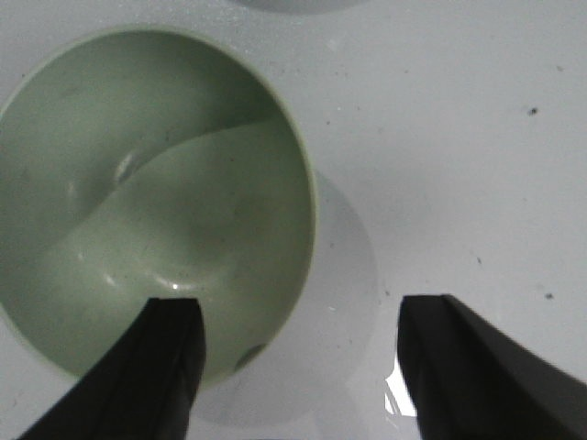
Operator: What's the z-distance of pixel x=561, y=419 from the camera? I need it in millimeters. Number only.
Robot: 65
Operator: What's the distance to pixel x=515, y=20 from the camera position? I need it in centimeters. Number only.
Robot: 20.6
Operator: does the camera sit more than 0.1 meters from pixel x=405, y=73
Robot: Yes
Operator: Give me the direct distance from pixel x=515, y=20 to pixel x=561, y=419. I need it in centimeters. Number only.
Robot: 19.2
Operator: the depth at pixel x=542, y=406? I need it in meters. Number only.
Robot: 0.068
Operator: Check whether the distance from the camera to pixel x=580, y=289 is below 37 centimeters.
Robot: Yes
